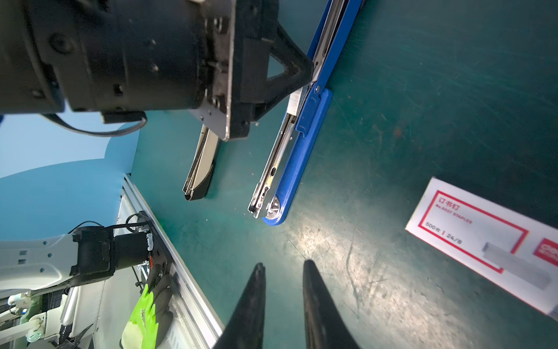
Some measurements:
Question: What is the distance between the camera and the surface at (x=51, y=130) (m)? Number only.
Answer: 0.495

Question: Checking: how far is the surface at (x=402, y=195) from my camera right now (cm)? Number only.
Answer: 15.3

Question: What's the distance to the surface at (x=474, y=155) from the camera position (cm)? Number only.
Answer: 12.9

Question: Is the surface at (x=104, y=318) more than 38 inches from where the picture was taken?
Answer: no

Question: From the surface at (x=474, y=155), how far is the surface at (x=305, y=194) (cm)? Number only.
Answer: 13.3

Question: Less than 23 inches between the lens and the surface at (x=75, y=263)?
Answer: yes

